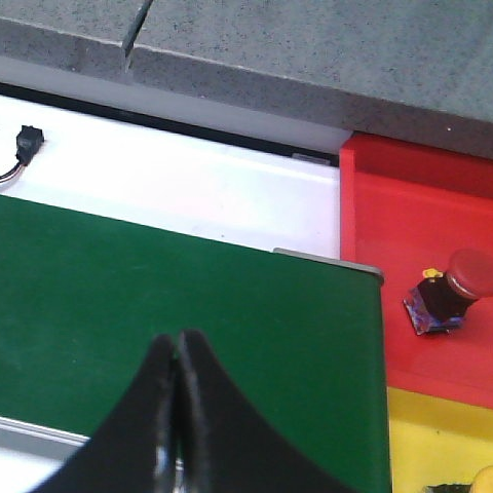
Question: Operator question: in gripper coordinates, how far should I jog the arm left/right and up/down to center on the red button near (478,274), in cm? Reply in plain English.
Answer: Aligning the claw with the red button near (478,274) in the tool frame takes 21.0 cm right and 7.8 cm down.

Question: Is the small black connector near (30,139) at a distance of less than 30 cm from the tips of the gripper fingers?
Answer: no

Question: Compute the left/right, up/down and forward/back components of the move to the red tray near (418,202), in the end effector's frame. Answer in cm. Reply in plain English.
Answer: The fingertips will meet the red tray near (418,202) after a gripper-frame move of 23.6 cm right, 7.1 cm down and 36.7 cm forward.

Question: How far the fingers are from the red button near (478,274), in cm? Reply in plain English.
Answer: Distance from the claw tips to the red button near (478,274) is estimated at 31.2 cm.

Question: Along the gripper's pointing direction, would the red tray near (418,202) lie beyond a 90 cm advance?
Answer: no

